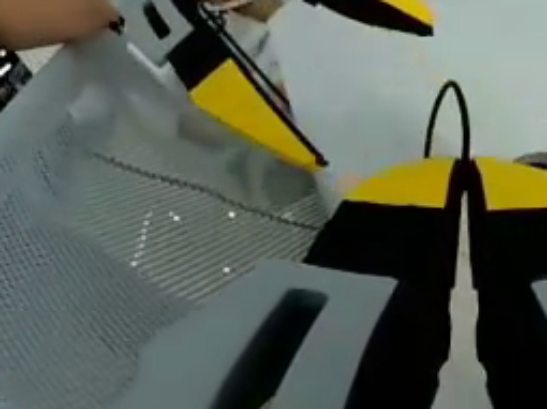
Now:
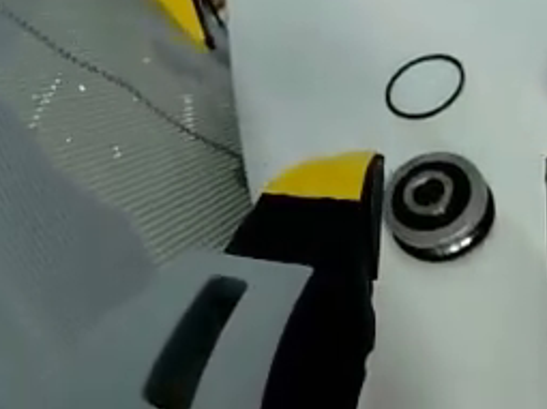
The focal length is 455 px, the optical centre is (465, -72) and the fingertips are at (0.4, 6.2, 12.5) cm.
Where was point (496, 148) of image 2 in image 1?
out of view
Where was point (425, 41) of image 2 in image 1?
[481, 57]
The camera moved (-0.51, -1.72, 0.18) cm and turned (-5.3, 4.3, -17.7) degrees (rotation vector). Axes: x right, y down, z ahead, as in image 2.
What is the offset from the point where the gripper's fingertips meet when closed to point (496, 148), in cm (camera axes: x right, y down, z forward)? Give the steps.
In image 1: out of view, so can't triangulate
Depth ≈ 17.9 cm
Right of the camera ≈ 1.3 cm
Down from the camera ≈ 9.5 cm
Offset = (right, down, depth) − fingertips = (1.3, 9.5, 17.9) − (0.4, 6.2, 12.5) = (0.9, 3.3, 5.4) cm
Between the fingers? no
